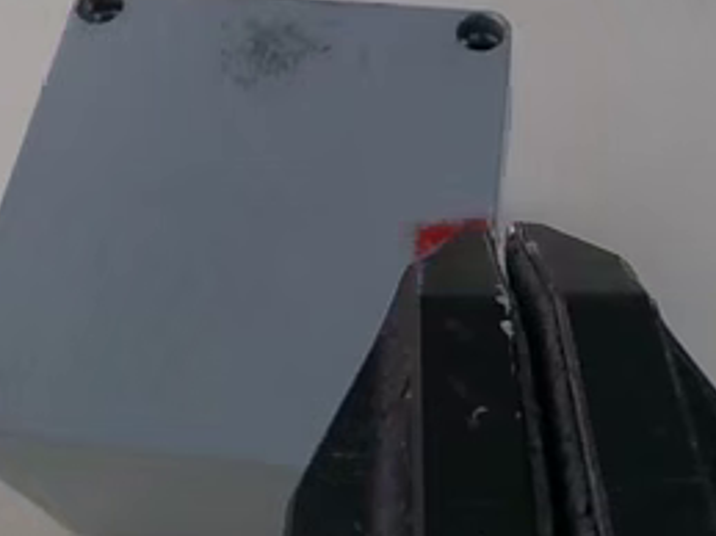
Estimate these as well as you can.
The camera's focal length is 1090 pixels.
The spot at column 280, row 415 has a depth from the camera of 14 cm.
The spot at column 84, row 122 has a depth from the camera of 16 cm.
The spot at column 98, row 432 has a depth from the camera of 14 cm.
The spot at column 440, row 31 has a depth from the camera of 16 cm.
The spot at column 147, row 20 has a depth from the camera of 17 cm.
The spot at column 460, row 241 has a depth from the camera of 9 cm.
